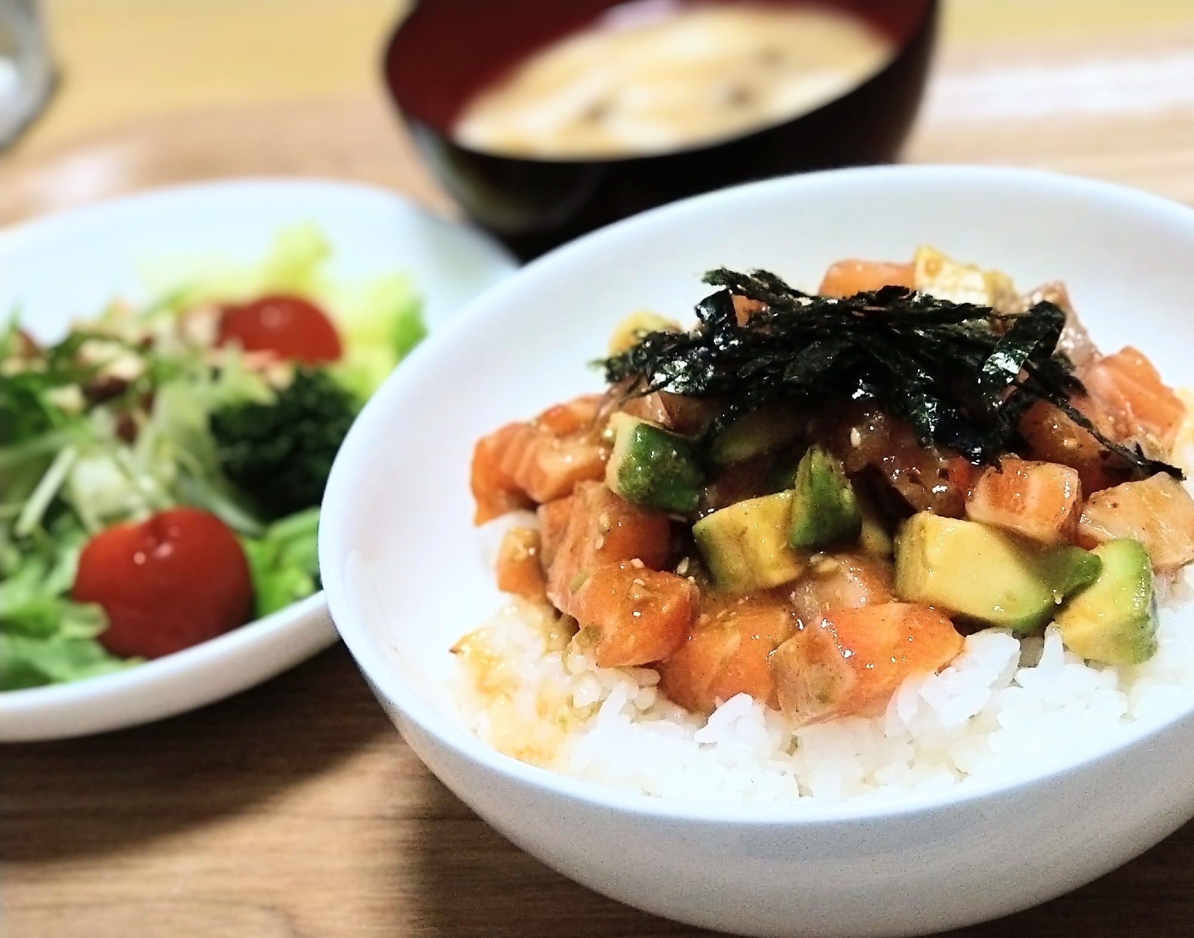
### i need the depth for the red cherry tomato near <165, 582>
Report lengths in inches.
It's 12.9 inches away.

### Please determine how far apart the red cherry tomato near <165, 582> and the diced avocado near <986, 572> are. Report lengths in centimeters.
About 15.7 centimeters apart.

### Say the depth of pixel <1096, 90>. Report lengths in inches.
Looks like 15.9 inches.

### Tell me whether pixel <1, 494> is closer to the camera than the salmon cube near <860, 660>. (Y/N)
N.

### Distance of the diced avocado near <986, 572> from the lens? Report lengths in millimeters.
That's 230 millimeters.

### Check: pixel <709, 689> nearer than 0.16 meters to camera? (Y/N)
N.

